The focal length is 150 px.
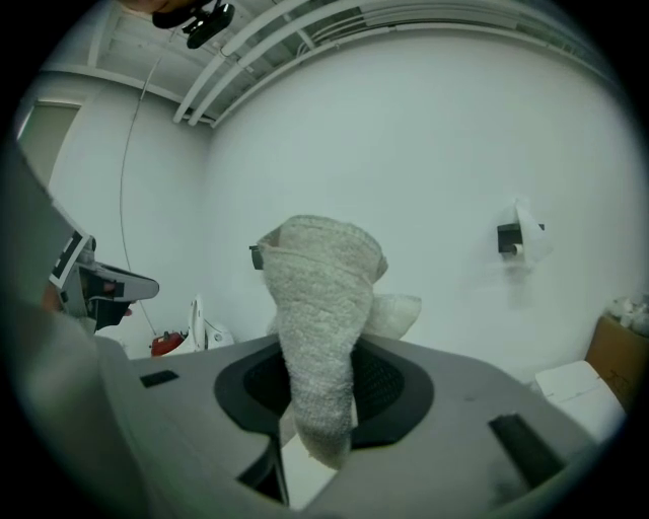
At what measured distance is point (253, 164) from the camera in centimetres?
98.8

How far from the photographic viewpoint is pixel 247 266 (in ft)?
3.365

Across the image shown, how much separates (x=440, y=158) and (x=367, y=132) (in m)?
0.360

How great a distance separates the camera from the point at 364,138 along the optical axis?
621 millimetres

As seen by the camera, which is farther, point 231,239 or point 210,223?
point 210,223

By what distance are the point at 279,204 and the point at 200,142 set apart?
5.545 feet

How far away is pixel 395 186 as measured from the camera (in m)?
0.578

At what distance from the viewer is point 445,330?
0.494 meters

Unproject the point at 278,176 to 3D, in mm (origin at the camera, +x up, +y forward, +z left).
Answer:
(481, 871, 278)

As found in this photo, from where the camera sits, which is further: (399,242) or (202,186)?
(202,186)

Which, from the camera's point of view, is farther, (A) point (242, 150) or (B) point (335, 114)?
(A) point (242, 150)

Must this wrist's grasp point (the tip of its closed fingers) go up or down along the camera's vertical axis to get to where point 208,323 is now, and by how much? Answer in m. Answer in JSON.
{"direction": "down", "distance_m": 0.423}

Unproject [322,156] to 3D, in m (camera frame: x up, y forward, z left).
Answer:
(0.515, 0.726, 0.001)

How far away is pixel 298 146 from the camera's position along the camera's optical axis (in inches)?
31.35

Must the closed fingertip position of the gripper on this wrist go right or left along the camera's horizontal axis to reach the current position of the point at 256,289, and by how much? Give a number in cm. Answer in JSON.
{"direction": "left", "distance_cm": 45.7}

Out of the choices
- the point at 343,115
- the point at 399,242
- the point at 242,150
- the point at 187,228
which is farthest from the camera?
the point at 187,228

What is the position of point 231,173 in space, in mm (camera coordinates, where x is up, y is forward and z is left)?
(702, 1128, 798)

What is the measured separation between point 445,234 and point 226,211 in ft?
4.865

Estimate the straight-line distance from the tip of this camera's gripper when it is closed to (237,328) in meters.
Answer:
1.394

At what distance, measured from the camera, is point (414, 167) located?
1.760 ft

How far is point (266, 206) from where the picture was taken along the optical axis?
3.028 ft

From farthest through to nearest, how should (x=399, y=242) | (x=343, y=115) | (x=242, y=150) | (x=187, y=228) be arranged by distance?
(x=187, y=228) > (x=242, y=150) > (x=343, y=115) > (x=399, y=242)

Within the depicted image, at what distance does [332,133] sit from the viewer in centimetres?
69.5

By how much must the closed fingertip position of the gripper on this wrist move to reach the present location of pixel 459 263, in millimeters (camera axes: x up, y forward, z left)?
(18, 371, -538)

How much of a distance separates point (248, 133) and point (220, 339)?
1602mm

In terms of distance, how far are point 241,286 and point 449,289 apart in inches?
49.70

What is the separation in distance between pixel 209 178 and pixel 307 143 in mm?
1317
